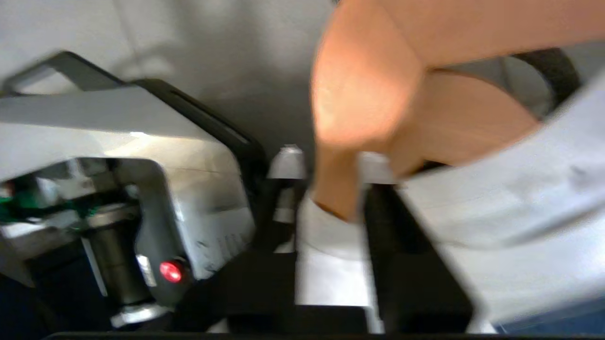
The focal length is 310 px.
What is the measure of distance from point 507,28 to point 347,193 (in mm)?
75

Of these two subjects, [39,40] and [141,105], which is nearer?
[141,105]

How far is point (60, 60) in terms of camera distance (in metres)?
0.410

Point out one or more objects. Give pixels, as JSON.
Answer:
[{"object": "wooden hanger", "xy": [364, 95]}, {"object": "white T-shirt", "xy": [331, 264]}]

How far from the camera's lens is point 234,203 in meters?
0.324

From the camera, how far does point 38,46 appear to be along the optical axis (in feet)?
2.489

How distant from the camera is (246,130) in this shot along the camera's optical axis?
595 millimetres

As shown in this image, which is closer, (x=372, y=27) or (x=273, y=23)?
(x=372, y=27)

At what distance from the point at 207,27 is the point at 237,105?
0.162 metres

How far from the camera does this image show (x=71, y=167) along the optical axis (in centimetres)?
44.2

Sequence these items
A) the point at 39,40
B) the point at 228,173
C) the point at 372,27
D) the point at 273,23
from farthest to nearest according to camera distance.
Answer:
the point at 39,40 > the point at 273,23 > the point at 228,173 > the point at 372,27

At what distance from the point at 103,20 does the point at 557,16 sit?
832 mm

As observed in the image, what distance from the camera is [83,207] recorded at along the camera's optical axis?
458 mm

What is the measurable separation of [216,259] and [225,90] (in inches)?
14.42

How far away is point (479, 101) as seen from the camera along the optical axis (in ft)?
0.357

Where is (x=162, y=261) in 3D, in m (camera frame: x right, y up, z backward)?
(-0.174, -0.115, -0.377)

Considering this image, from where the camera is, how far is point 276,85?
55.9 cm

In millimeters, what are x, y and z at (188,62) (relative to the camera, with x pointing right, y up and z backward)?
(-232, 216, -616)
